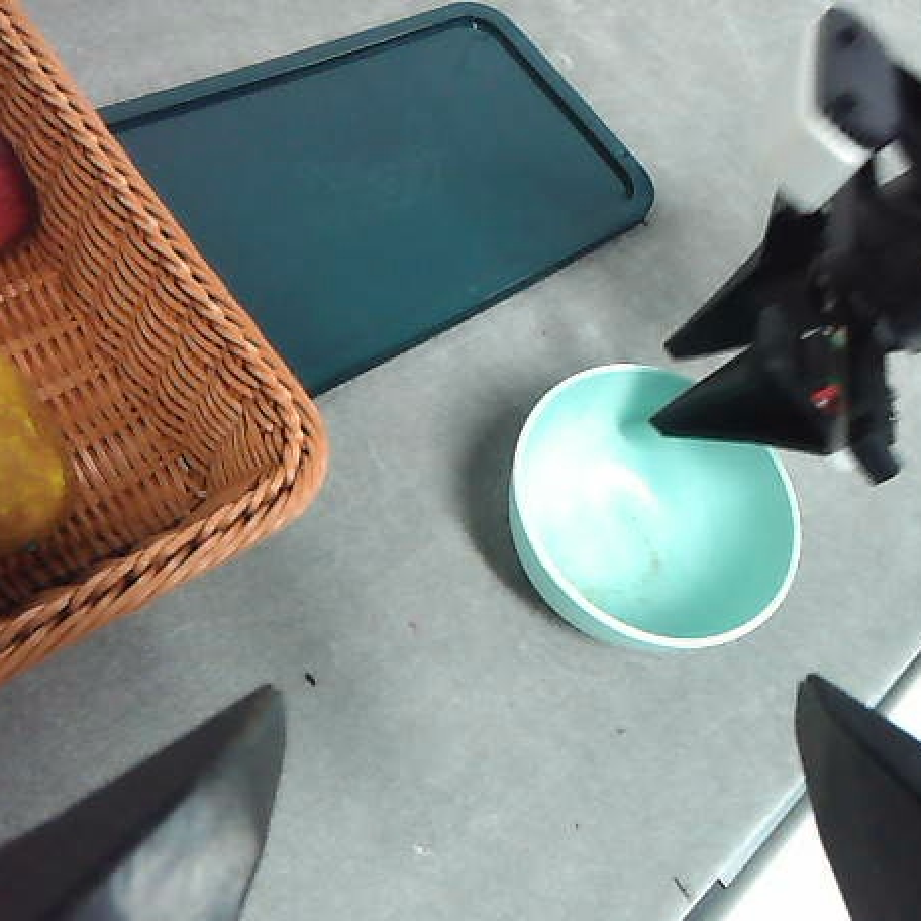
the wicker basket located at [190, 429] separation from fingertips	26 cm
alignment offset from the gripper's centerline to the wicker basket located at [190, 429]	13 cm left / 3 cm down
